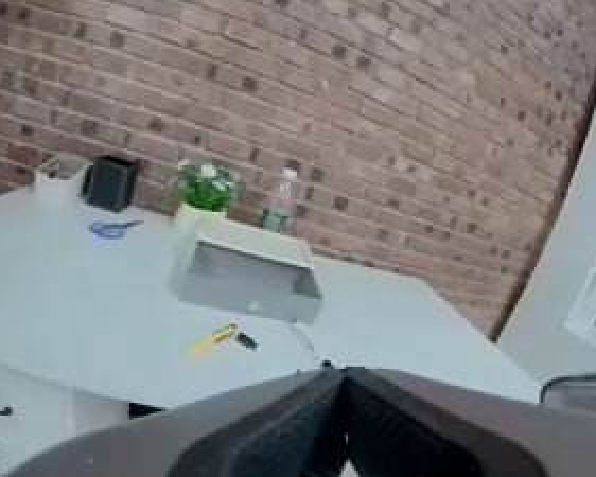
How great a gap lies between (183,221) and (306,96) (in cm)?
46.5

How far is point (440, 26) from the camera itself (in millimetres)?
811

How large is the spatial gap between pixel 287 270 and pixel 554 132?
4.045 ft

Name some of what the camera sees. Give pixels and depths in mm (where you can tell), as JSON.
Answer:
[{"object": "bottle", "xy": [283, 202], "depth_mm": 799}, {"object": "box", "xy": [249, 278]}, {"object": "plant", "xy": [206, 185], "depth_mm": 742}]

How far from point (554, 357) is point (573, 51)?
1274mm

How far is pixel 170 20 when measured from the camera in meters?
0.69

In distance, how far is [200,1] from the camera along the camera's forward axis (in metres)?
0.69

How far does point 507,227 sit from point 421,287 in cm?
51.2

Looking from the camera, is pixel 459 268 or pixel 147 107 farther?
pixel 459 268

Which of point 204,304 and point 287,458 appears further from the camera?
point 204,304

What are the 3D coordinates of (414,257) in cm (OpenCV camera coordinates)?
(41.0, 7.3, 108.7)

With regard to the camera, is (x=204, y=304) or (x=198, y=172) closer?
(x=204, y=304)

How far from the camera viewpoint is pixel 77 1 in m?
0.63

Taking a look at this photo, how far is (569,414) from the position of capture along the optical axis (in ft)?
0.18

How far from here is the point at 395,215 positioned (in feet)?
3.32

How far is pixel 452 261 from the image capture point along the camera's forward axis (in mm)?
1132

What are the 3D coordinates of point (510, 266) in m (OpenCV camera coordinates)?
(0.909, 0.137, 1.214)

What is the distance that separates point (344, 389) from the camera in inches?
4.18
